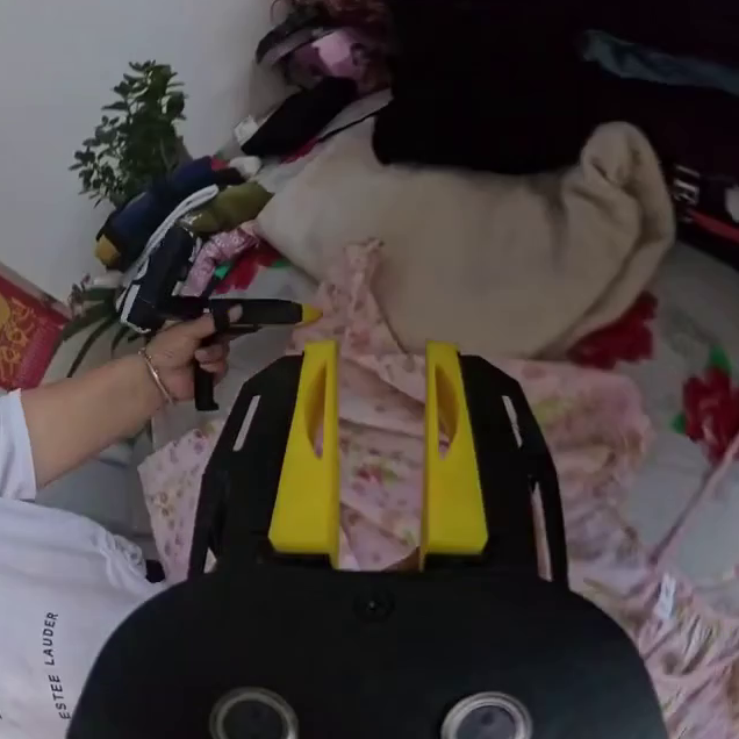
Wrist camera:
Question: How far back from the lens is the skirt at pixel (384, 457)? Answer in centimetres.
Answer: 32.1 cm.

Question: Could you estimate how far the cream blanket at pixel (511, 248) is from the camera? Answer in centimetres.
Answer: 31.1 cm.

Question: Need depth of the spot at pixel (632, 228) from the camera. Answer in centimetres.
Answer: 24.3 cm.

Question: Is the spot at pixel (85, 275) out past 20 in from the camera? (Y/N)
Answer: Y.

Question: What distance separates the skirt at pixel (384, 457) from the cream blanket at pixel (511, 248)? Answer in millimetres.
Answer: 253 mm.

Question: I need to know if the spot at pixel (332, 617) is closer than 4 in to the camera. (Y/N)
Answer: Y.

